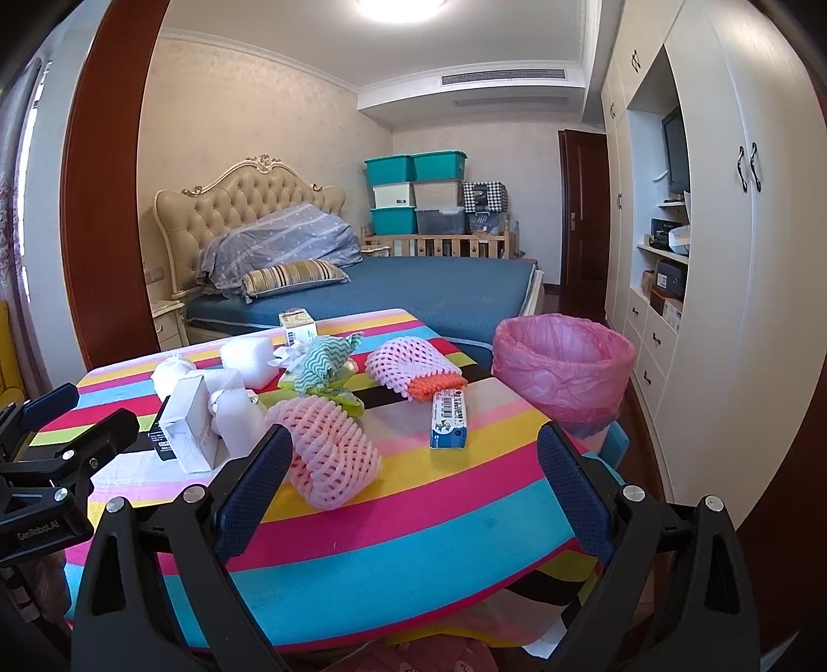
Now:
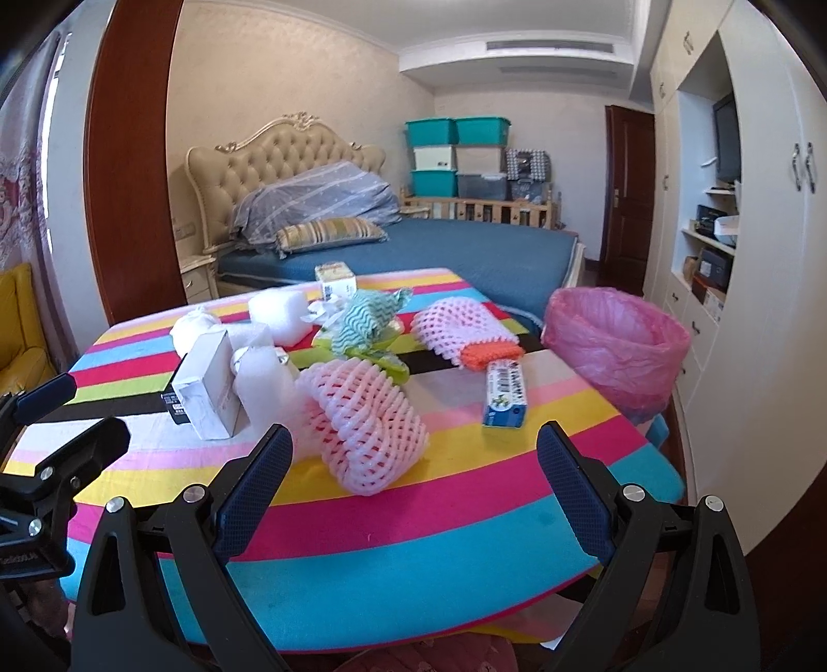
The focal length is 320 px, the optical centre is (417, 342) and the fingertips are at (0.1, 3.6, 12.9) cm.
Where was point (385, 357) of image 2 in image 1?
[342, 394]
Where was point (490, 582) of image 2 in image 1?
[442, 578]
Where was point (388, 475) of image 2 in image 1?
[346, 491]
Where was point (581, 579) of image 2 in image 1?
[528, 574]
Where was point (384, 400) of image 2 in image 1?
[339, 430]
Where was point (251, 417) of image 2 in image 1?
[230, 450]
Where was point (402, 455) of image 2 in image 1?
[356, 474]
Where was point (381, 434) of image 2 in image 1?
[337, 456]
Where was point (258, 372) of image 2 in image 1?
[233, 411]
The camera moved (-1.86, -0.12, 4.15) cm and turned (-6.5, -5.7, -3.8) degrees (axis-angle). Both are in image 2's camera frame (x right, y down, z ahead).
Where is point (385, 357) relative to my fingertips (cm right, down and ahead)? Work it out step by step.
Match in image 1: (342, 394)
Lens distortion: too large to triangulate
Depth by eye ≈ 28.0 cm
Right of the camera = (x − centre x) × depth / focal length = (385 − 417) × 28.0 / 320 = -2.8 cm
Down from the camera = (y − centre y) × depth / focal length = (357 − 342) × 28.0 / 320 = 1.3 cm
Offset = (right, down, depth) − fingertips = (-2.8, 1.3, 28.0) − (0.1, 3.6, 12.9) = (-2.9, -2.3, 15.1) cm
Would the fingertips close on that exact spot? no
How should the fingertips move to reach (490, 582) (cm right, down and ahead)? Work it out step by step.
Match in image 1: (442, 578)
Lens distortion: too large to triangulate
Depth by eye ≈ 14.2 cm
Right of the camera ≈ 4.3 cm
Down from the camera ≈ 13.9 cm
Offset = (right, down, depth) − fingertips = (4.3, 13.9, 14.2) − (0.1, 3.6, 12.9) = (4.2, 10.3, 1.3) cm
Would the fingertips close on that exact spot? no
